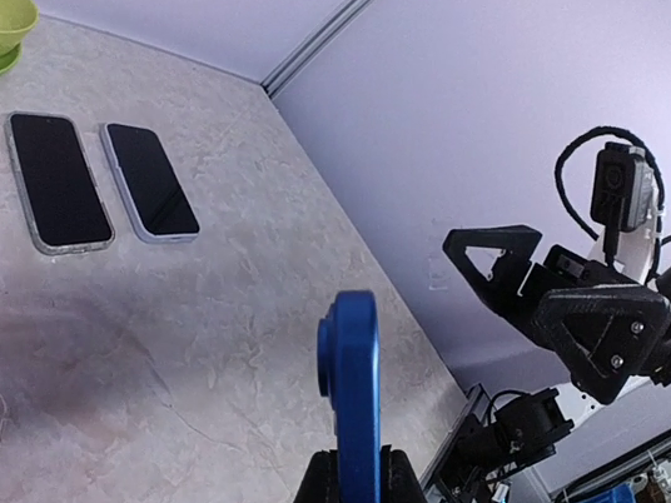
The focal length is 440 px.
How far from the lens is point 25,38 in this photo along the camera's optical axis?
0.384 m

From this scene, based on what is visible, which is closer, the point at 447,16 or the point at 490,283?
the point at 490,283

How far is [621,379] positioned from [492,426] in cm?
37.8

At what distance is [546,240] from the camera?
67.9cm

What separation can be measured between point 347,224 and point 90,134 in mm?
447

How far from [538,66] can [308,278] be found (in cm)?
52.9

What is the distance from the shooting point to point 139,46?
22.50 inches

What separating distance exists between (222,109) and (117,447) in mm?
536

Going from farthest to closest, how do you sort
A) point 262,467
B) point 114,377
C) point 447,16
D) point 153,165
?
point 447,16
point 153,165
point 262,467
point 114,377

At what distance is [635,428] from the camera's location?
0.607 meters

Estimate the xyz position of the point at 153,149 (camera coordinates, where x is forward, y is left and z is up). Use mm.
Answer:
(444, 198, 110)

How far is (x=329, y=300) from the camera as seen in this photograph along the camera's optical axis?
55.8cm

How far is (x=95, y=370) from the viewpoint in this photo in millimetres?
270

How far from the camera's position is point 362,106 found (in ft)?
2.710

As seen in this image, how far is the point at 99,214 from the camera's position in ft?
1.120

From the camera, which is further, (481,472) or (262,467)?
(481,472)

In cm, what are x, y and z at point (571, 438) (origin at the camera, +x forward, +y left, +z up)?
(66.5, -41.9, -33.6)

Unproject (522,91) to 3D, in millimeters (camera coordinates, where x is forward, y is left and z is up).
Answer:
(678, -319, 274)

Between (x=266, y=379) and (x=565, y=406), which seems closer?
(x=266, y=379)

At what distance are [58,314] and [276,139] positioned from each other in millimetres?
532

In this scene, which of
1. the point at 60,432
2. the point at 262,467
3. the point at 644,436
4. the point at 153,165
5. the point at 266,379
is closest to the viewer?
the point at 60,432

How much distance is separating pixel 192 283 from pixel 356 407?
353 mm

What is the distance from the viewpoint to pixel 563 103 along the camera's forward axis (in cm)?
64.5
